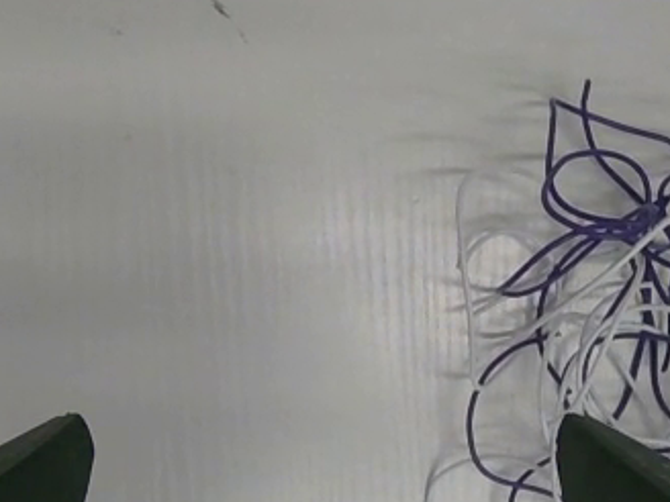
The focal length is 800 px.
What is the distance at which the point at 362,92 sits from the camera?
0.873 ft

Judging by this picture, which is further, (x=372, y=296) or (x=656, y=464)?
(x=372, y=296)

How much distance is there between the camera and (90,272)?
0.26 metres

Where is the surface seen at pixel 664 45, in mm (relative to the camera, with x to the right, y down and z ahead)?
(110, -68, 277)

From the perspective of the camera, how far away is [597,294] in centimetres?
27.5

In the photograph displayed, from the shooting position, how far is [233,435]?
26.2 centimetres

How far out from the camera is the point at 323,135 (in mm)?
265

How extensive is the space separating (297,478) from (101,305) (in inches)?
3.40

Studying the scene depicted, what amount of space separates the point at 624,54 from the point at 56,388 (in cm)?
21.8

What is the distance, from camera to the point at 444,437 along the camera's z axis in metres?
0.27

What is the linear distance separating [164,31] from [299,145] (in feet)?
0.18

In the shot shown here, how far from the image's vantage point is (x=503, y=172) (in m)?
0.27

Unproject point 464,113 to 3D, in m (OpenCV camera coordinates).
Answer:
(0.042, -0.045, 0.270)

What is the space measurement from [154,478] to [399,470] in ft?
0.27

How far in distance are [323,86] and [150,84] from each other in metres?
0.06

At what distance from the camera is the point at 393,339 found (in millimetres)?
267

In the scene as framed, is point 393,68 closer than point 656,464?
No

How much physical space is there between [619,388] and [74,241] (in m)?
0.19

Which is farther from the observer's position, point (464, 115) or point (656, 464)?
point (464, 115)

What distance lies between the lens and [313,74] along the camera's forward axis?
265 mm

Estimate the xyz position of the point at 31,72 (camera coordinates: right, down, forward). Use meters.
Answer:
(-0.095, -0.055, 0.256)
